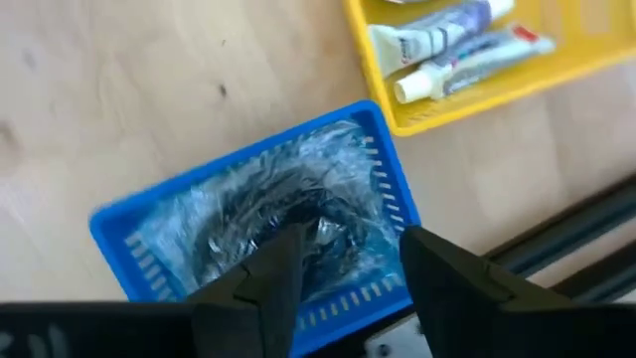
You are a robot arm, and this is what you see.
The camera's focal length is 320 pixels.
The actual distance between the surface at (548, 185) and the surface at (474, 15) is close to 0.143 m.
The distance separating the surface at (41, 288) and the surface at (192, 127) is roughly 0.142 m.
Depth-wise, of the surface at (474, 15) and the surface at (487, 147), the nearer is the surface at (474, 15).
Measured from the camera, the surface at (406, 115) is 0.201 m away.
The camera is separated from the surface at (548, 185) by 0.249 m.
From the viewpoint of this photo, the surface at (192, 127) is 0.204 m away.
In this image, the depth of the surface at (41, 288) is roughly 0.207 m.
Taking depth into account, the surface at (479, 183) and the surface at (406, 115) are 0.086 m apart.
